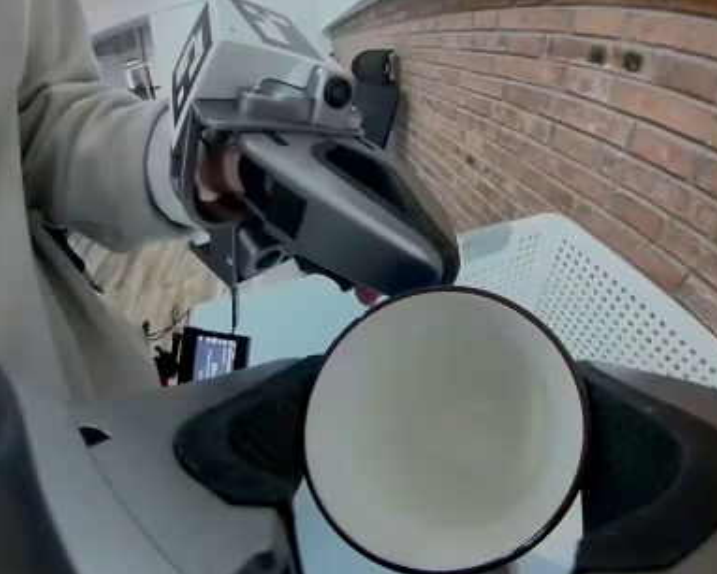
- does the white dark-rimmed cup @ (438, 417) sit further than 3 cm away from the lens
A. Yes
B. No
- A.
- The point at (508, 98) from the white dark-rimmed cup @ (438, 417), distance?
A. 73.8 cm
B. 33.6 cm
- A.
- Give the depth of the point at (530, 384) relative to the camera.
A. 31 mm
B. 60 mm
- B.
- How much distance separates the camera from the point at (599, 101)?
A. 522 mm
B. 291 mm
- B.
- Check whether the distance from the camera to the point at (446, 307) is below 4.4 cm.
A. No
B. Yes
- A.
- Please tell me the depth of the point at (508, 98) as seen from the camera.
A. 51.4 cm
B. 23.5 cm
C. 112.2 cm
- A.
